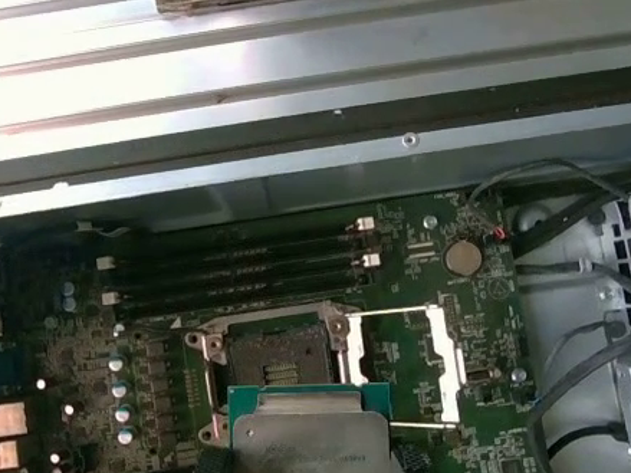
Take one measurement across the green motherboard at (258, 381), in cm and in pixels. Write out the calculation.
Actual span ≈ 28.1 cm
Endpoints: (32, 401), (526, 359)
Apparent span = sqrt((526 - 32)^2 + (401 - 359)^2) = 496 px
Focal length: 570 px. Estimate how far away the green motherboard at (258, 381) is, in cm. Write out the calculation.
Depth = focal length * actual span / apparent span = 570 * 28.1 / 496 = 32.3 cm
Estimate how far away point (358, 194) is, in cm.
30.7
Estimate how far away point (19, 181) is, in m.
0.187
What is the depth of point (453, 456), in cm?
32.2
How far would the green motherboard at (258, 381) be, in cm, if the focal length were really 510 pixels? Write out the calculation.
Depth = focal length * actual span / apparent span = 510 * 28.1 / 496 = 28.9 cm
